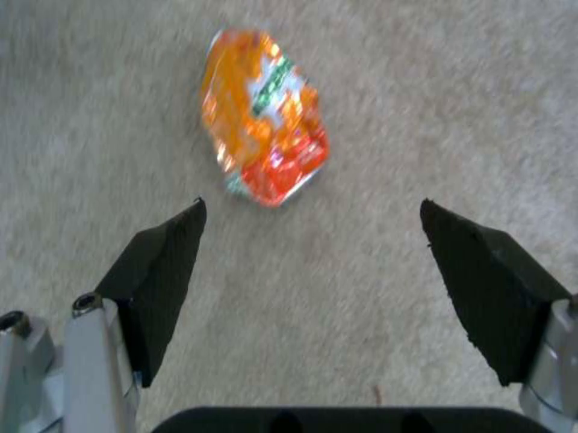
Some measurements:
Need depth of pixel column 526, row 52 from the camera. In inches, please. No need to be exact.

About 10 in

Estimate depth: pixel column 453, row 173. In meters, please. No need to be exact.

About 0.23 m

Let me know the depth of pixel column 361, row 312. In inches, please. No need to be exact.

About 8 in

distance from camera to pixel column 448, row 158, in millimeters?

About 231 mm

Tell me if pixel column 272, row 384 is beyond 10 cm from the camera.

Yes

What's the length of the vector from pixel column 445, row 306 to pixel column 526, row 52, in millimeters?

About 200 mm

